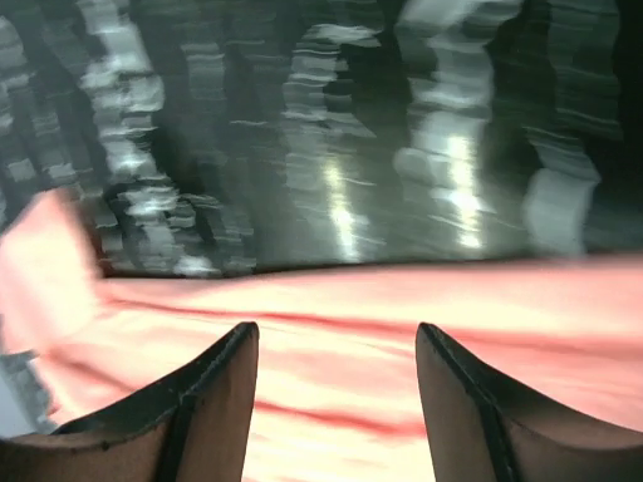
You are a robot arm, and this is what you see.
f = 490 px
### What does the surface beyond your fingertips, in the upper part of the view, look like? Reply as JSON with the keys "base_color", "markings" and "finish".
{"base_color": "dark", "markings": "pale, blurred patches", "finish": "shiny"}

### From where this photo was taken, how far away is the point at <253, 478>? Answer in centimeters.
roughly 37.8 centimeters

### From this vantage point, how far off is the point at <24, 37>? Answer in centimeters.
roughly 35.0 centimeters

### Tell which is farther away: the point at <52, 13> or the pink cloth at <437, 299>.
the point at <52, 13>

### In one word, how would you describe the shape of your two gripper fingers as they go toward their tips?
Tapered

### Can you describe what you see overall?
A soft pink cloth with folds lies across the lower part of the view, on a dark, shiny surface with pale markings and bright reflections. My two dark gripper fingers reach in from the bottom, over the cloth. The picture is blurred, so finer details are hard to make out.

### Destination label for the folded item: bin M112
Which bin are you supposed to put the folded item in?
It should go in bin M112.

